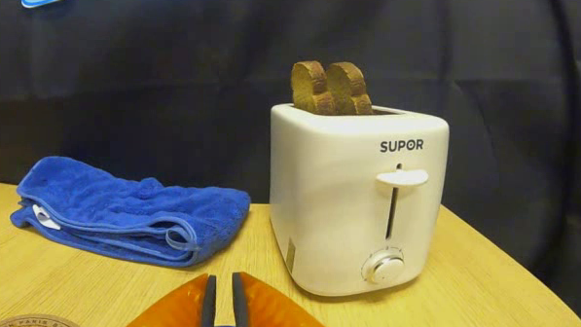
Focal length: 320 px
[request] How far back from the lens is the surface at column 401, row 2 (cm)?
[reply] The camera is 40.0 centimetres from the surface at column 401, row 2.
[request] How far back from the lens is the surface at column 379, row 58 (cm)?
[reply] The camera is 41.8 centimetres from the surface at column 379, row 58.
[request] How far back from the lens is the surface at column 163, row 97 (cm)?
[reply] The camera is 38.4 centimetres from the surface at column 163, row 97.
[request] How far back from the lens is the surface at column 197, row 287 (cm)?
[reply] The camera is 12.6 centimetres from the surface at column 197, row 287.
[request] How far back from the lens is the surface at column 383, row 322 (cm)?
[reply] The camera is 20.1 centimetres from the surface at column 383, row 322.
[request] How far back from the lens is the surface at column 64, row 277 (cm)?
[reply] The camera is 20.6 centimetres from the surface at column 64, row 277.
